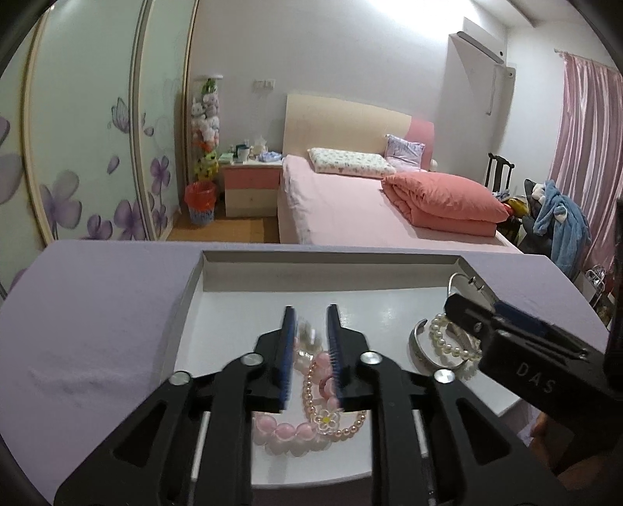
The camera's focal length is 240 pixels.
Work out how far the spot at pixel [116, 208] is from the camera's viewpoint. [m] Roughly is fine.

0.90 m

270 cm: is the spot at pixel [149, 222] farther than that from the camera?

No

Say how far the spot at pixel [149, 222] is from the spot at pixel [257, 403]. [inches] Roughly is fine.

61 in

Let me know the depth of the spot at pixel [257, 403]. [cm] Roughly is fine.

6 cm

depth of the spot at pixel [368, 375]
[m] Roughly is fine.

0.07 m

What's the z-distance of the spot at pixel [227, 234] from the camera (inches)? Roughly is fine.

65 in

